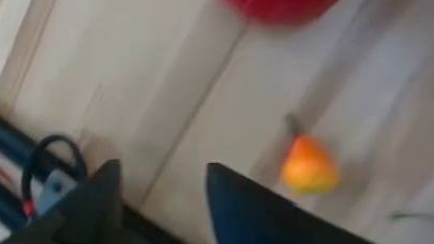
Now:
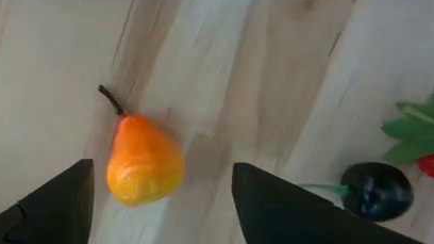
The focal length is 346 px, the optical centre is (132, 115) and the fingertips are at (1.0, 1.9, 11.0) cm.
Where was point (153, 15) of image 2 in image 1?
[334, 78]
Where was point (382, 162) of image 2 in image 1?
out of view
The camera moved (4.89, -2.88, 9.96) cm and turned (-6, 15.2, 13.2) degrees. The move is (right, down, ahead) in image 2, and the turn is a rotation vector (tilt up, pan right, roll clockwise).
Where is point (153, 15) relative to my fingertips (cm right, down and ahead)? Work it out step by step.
Same point in image 1: (334, 78)
Lens distortion: small
Without the rotation = (334, 78) rotated by (6, -15.2, -13.2) degrees = (213, 15)
Disparity in x = 213 − 153 = 60 px
Pixels from centre = 213 − 132 = 81 px
Depth = (focal length × move right − pixels from centre × move ahead) / disparity = (346 × 4.89 − 81 × 9.96) / 60 = (1691.94 − 806.76) / 60 = 885.18 / 60 = 14.8 cm
Right of the camera = (x − centre x) × depth / focal length = (153 − 132) × 14.8 / 346 = 0.9 cm
Down from the camera = (y − centre y) × depth / focal length = (15 − 115) × 14.8 / 346 = -4.3 cm
From the fingertips = (right, down, depth) − fingertips = (0.9, -4.3, 14.8) − (1.0, 1.9, 11.0) = (-0.1, -6.2, 3.8) cm
Between the fingers? no
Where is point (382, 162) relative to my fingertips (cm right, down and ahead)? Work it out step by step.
Same point in image 1: out of view, so can't triangulate
Depth by eye ≈ 15.5 cm
Right of the camera = (x − centre x) × depth / focal length = (382 − 132) × 15.5 / 346 = 11.2 cm
Down from the camera = (y − centre y) × depth / focal length = (162 − 115) × 15.5 / 346 = 2.1 cm
From the fingertips = (right, down, depth) − fingertips = (11.2, 2.1, 15.5) − (1.0, 1.9, 11.0) = (10.2, 0.2, 4.5) cm
Between the fingers? no
